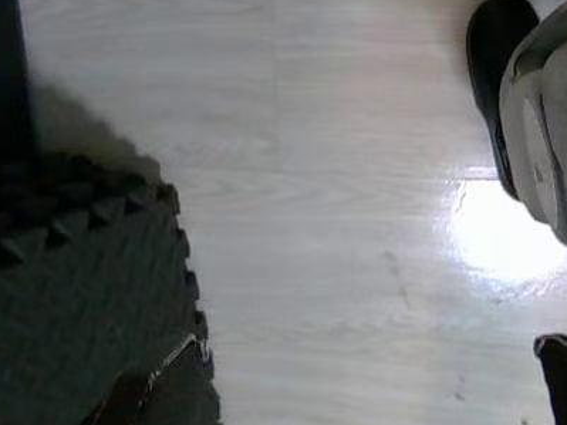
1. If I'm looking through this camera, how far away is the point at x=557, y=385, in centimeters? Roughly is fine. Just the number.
10
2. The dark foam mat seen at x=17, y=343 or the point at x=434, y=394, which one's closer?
dark foam mat seen at x=17, y=343
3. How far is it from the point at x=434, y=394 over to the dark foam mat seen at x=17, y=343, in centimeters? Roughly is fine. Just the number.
45
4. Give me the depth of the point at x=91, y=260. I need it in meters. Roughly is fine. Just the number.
0.54
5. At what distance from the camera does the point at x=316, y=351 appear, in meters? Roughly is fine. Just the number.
0.68
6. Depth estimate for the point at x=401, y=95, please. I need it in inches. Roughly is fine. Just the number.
22
